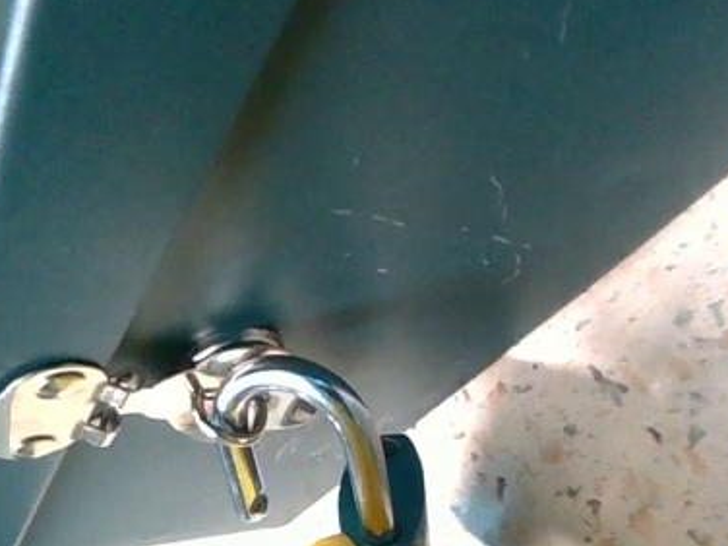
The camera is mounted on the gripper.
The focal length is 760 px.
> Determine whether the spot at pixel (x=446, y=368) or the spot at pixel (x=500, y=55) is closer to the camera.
the spot at pixel (x=500, y=55)
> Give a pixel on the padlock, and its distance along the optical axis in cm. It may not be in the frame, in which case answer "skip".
(x=382, y=521), 9.2 centimetres
